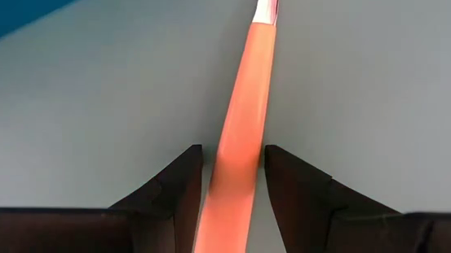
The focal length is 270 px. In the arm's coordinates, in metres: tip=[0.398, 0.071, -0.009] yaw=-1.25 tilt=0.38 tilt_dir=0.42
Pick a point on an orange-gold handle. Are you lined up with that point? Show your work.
Orange-gold handle: pixel (225, 180)
Where the gripper would land: (232, 155)
Error right in the image ≈ -0.003 m
Error up in the image ≈ -0.009 m
Image right, in the arm's axes = (cos(yaw), sin(yaw)) = (cos(-1.25), sin(-1.25)) = (0.315, -0.949)
Image up, in the arm's axes = (-sin(yaw), cos(yaw)) = (0.949, 0.315)
Move = error right · image right + error up · image up = -0.003 · (0.315, -0.949) + (-0.009) · (0.949, 0.315) = (-0.009, 0.000) m
Target = tip + move = (0.398, 0.071) + (-0.009, 0.000) = (0.389, 0.071) m
Length of the move = √((-0.009)² + 0.000²) = 0.009 m
Lined up (within 0.02 m)? 0.009 < 0.02, so yes
